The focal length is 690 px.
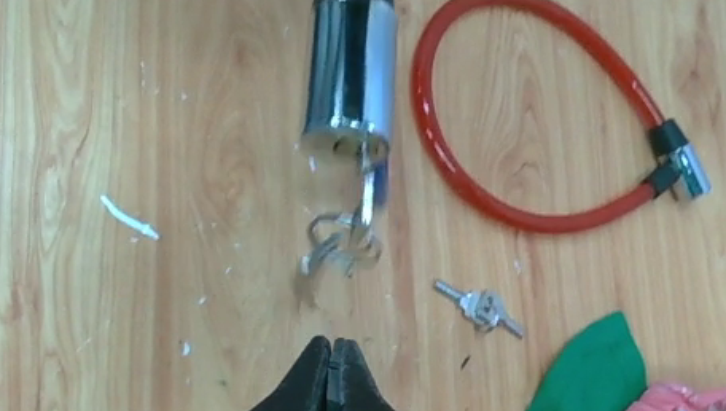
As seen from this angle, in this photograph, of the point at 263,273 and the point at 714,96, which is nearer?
the point at 263,273

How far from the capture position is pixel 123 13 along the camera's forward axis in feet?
1.21

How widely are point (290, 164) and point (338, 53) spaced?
0.707 ft

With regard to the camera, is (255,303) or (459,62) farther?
(459,62)

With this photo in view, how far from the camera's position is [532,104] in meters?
0.48

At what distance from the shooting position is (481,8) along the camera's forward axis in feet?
1.57

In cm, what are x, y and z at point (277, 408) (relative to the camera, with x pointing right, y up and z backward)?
(-1.3, -3.0, -9.9)

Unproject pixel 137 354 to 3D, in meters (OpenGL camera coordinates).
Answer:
(-0.111, -0.074, -0.333)

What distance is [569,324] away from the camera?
455 mm

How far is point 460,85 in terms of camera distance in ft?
1.50

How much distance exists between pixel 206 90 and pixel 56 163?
8.8cm

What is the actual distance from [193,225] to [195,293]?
0.118 ft

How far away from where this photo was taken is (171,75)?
1.220 ft

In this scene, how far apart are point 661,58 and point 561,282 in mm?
217

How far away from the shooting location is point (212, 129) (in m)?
0.38

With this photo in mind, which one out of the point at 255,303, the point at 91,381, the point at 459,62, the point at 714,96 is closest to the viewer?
the point at 91,381

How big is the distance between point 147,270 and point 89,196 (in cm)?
4.5

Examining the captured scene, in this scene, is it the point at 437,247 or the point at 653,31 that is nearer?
the point at 437,247

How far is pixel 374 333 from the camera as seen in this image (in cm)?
39.1

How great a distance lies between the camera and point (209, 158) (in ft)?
1.22

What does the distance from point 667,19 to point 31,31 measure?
469 millimetres

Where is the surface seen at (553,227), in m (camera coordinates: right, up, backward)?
(0.126, -0.015, -0.456)

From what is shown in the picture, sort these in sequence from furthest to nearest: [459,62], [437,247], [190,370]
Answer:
[459,62] → [437,247] → [190,370]
